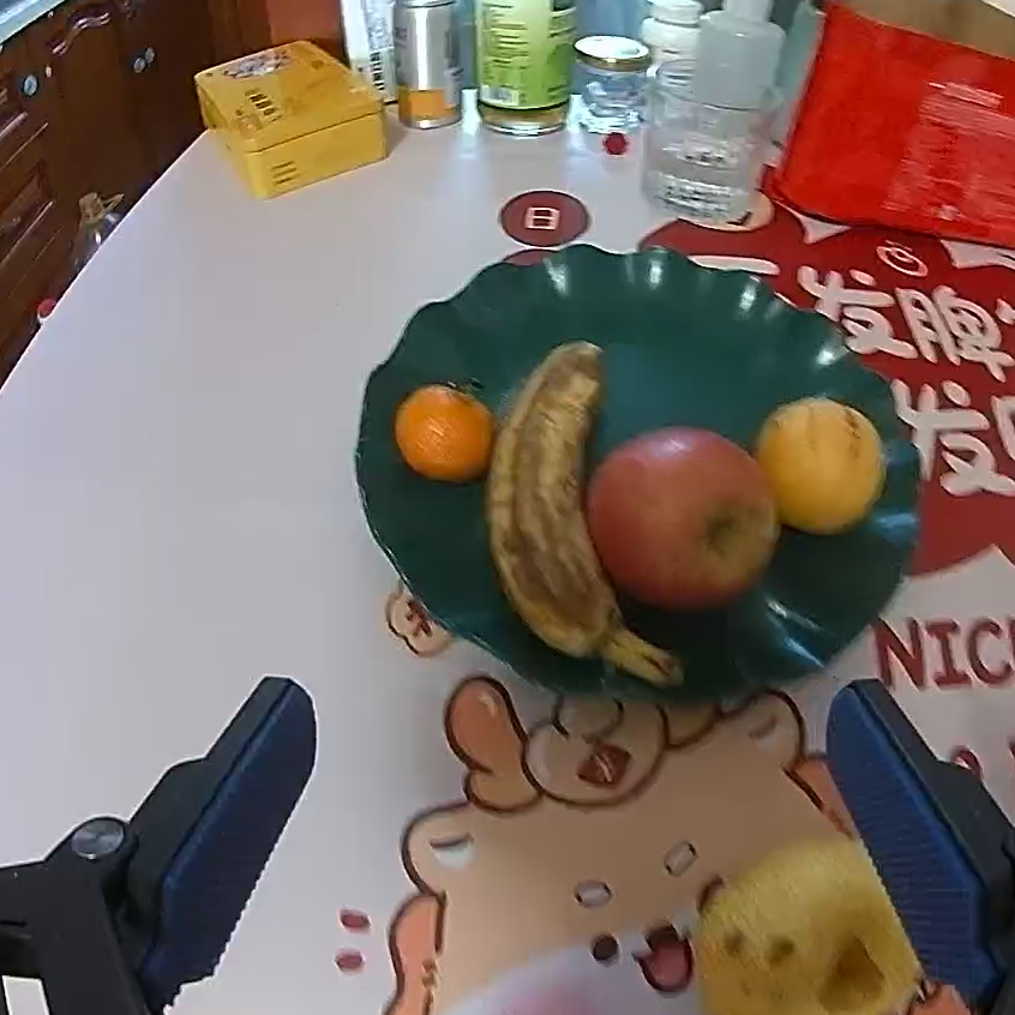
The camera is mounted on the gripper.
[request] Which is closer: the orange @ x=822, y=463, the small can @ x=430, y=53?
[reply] orange
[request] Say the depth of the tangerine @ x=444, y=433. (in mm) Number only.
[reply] 283
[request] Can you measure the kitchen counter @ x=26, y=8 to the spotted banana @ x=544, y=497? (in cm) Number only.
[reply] 147.3
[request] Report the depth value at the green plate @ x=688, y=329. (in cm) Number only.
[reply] 36.2
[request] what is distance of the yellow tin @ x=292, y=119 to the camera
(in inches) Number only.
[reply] 16.6
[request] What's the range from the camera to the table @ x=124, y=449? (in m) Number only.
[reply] 0.317
